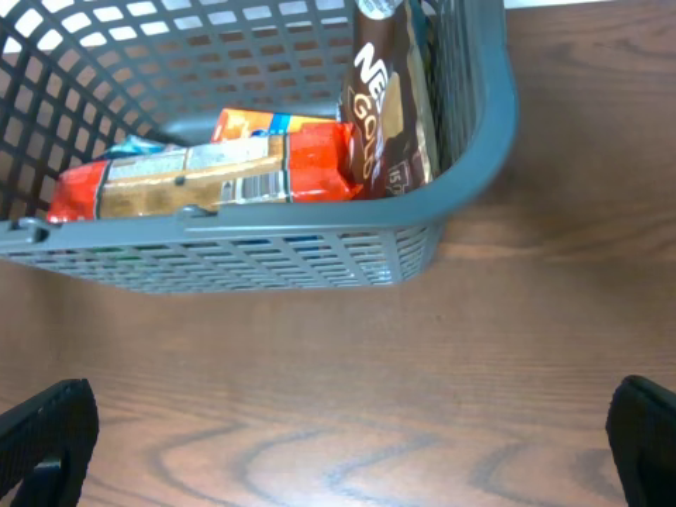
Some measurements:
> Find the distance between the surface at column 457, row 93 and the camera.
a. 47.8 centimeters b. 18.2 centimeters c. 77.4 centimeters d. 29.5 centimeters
d
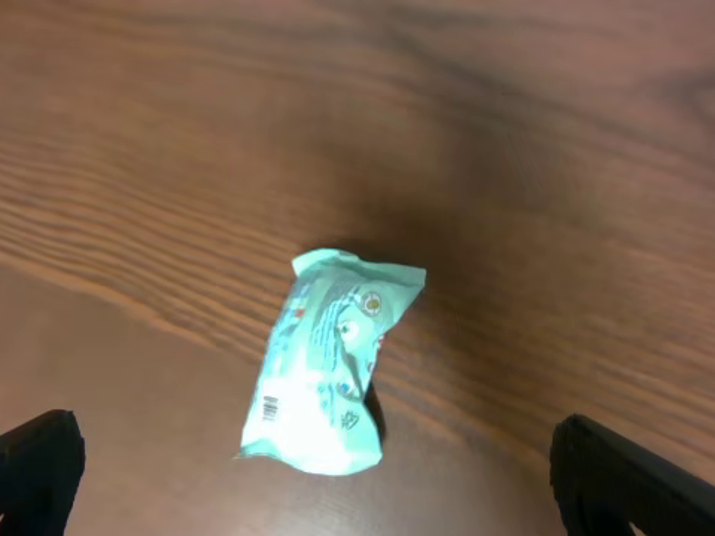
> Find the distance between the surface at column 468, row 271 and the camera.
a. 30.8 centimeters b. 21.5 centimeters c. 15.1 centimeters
a
